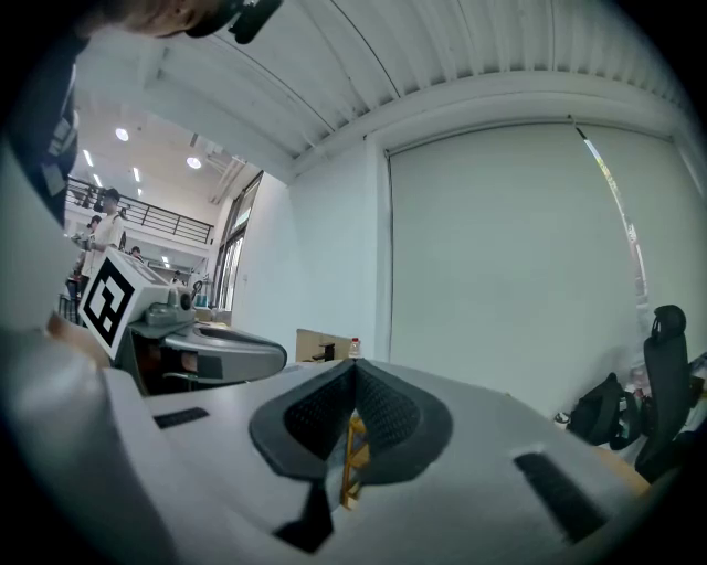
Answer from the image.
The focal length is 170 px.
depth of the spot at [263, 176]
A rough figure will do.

9 feet.

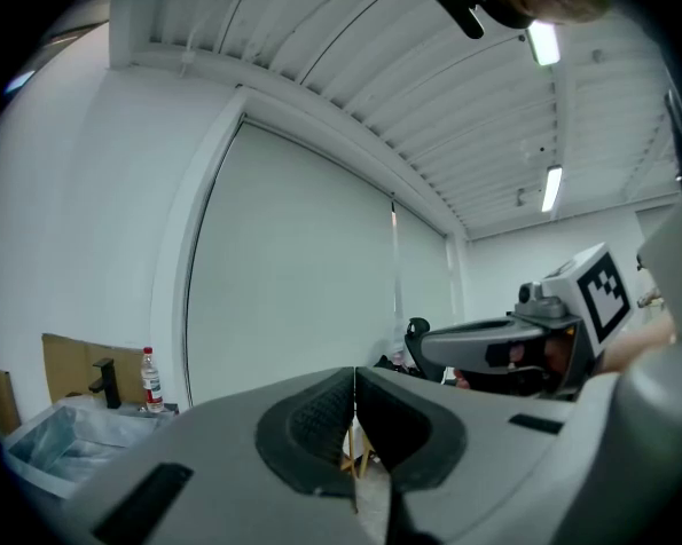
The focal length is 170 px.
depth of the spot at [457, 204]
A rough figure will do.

9 feet.

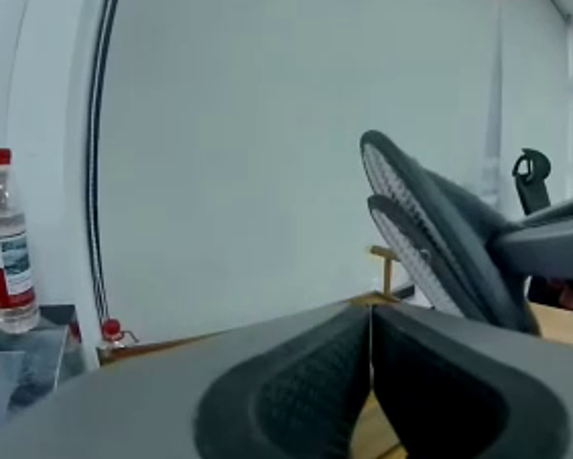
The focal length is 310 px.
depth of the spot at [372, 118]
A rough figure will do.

3 feet.

